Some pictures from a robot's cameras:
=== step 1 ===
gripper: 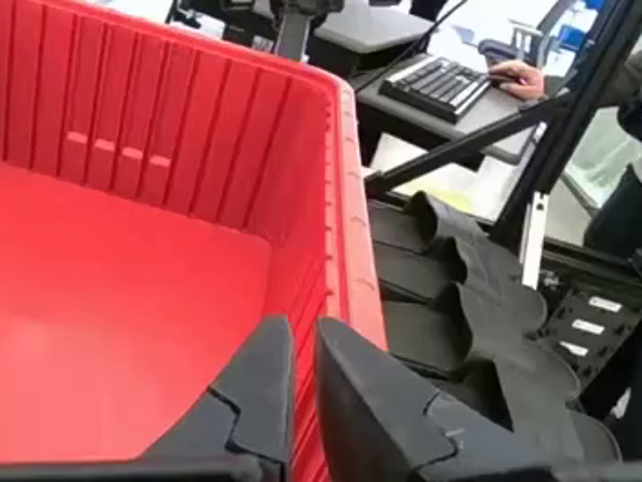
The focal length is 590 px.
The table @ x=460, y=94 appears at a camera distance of 125.7 cm.
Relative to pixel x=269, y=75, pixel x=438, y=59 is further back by 100.8 cm.
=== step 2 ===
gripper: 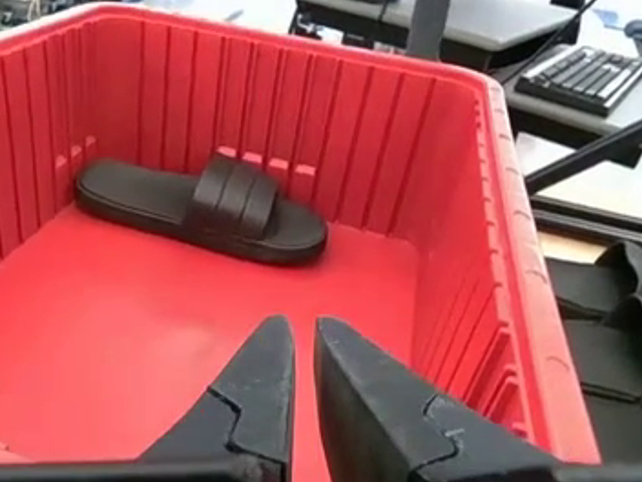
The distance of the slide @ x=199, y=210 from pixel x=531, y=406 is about 43.1 cm.
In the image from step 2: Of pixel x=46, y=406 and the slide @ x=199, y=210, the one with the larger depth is the slide @ x=199, y=210.
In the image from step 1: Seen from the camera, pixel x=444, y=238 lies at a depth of 73.5 cm.
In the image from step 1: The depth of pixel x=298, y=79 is 51.0 cm.
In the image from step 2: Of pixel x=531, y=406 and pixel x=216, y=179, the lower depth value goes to pixel x=531, y=406.
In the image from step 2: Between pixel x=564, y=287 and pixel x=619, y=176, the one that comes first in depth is pixel x=564, y=287.
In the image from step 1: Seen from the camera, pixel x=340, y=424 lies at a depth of 8.7 cm.
